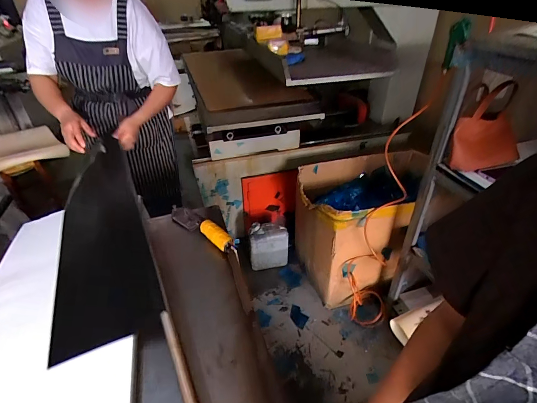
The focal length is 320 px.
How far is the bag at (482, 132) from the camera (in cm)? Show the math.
Endpoints: (501, 83), (501, 166)
Real size ≈ 24.0 cm
Apparent size = 166 − 83 = 83 px
Depth = focal length × real size ÷ apparent size = 320 × 24.0 ÷ 83 = 92.5 cm
